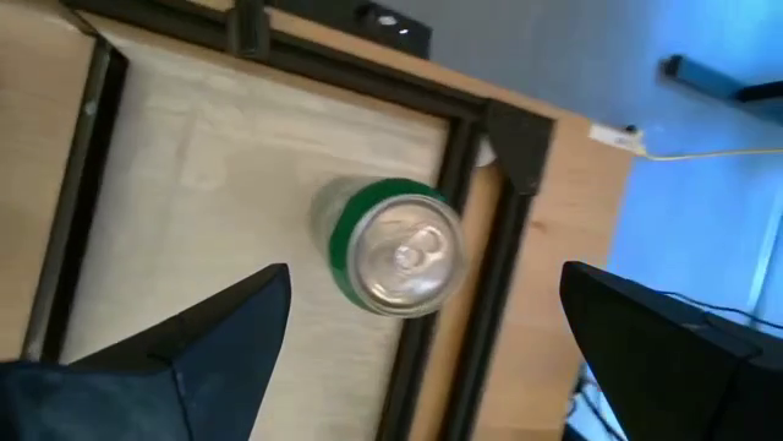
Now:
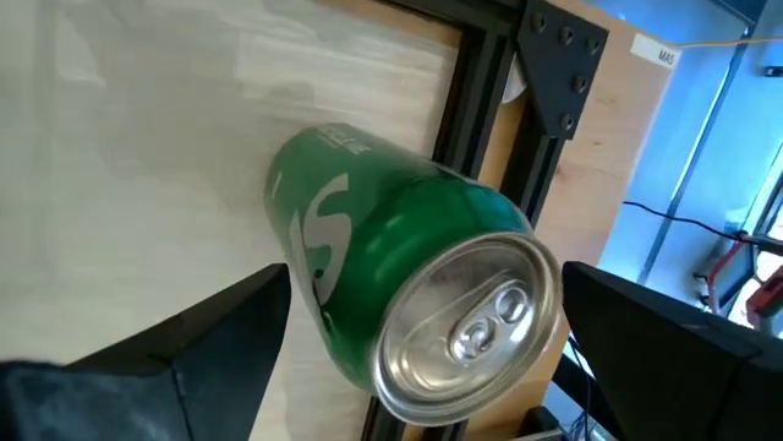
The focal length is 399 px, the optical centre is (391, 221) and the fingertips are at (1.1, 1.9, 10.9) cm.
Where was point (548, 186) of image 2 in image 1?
[525, 234]
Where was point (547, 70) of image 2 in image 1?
[510, 144]
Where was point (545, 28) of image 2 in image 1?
[505, 118]
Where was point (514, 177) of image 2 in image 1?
[497, 230]
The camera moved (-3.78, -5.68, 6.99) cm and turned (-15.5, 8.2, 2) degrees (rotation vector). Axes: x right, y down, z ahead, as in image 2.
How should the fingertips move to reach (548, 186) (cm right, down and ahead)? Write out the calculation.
Same point in image 1: (525, 234)
Lens distortion: small
Corrected for the turn = (525, 234) rotated by (15.5, -8.2, -2) degrees = (465, 122)
Parallax in x = 465 - 548 = -83 px
Pixels from centre = 465 - 391 = 74 px
Depth = (focal length · move right - pixels from centre · move ahead) / parallax = (399 · (-3.78) - 74 · 6.99) / (-83) = (-1508.22 - 517.26) / (-83) = -2025.48 / (-83) = 24.4 cm
Right of the camera = (x - centre x) · depth / focal length = (548 - 391) · 24.4 / 399 = 9.6 cm
Down from the camera = (y - centre y) · depth / focal length = (186 - 221) · 24.4 / 399 = -2.1 cm
Offset = (right, down, depth) - fingertips = (9.6, -2.1, 24.4) - (1.1, 1.9, 10.9) = (8.5, -4.0, 13.5) cm
Between the fingers? no
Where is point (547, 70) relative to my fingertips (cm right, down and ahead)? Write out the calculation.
Same point in image 1: (510, 144)
Lens distortion: small
Corrected for the turn = (510, 144) rotated by (15.5, -8.2, -2) degrees = (453, 24)
Parallax in x = 453 - 547 = -94 px
Pixels from centre = 453 - 391 = 62 px
Depth = (focal length · move right - pixels from centre · move ahead) / parallax = (399 · (-3.78) - 62 · 6.99) / (-94) = (-1508.22 - 433.38) / (-94) = -1941.6 / (-94) = 20.7 cm
Right of the camera = (x - centre x) · depth / focal length = (547 - 391) · 20.7 / 399 = 8.1 cm
Down from the camera = (y - centre y) · depth / focal length = (70 - 221) · 20.7 / 399 = -7.8 cm
Offset = (right, down, depth) - fingertips = (8.1, -7.8, 20.7) - (1.1, 1.9, 10.9) = (7.0, -9.7, 9.8) cm
Between the fingers? no
